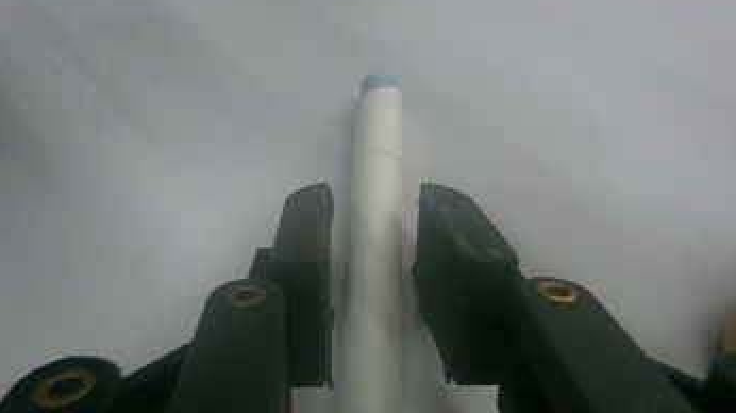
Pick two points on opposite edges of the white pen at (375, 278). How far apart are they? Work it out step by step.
Real size ~ 1.2 cm
Edge pixels: (345, 278), (400, 278)
Size in the image = 400 - 345 = 55 px
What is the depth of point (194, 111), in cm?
13.1
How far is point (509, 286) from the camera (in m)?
0.069
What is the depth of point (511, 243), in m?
0.111
